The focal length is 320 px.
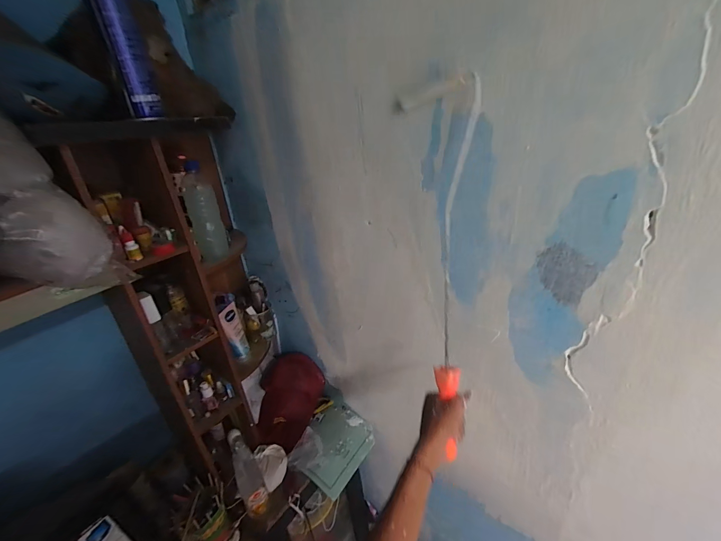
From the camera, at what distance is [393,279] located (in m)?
0.721

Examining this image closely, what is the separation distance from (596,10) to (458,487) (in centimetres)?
105.4

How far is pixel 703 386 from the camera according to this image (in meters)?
0.458

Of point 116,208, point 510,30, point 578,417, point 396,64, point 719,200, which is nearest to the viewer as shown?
point 719,200

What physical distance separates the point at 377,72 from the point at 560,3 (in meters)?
0.267

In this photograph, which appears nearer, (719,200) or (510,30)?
(719,200)

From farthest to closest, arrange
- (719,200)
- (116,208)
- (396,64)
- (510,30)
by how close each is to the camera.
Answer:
(116,208) → (396,64) → (510,30) → (719,200)

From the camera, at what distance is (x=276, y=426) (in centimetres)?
100.7

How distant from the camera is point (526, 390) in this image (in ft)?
2.075

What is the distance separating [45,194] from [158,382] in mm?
669

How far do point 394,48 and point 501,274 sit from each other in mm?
420

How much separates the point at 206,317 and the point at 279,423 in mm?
453

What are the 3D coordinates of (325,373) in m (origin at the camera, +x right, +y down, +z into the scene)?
(-0.117, 0.346, 1.070)

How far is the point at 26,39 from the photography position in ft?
1.508

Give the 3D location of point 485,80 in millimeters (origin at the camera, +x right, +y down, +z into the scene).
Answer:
(183, -279, 467)

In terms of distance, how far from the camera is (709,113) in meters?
0.353

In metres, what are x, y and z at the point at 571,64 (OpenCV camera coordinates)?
(0.268, -0.261, 0.403)

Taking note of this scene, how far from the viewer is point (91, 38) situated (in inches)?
22.08

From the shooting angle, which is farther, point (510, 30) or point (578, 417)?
point (578, 417)

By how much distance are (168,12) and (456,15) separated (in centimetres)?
71.3

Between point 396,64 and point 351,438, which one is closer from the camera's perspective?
point 396,64

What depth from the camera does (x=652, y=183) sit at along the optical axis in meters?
0.403

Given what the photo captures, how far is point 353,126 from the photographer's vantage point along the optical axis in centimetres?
62.2
